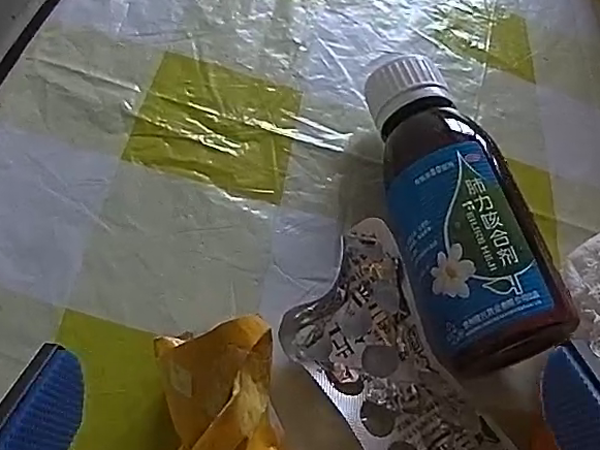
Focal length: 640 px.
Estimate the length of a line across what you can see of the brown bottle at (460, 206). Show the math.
True size ≈ 4.2 cm
Edge pixels: (394, 236), (515, 182)
Size in pixels = sqrt((515 - 394)^2 + (236 - 182)^2) = 133 px
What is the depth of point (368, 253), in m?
0.20
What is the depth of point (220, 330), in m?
0.13
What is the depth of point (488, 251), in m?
0.18
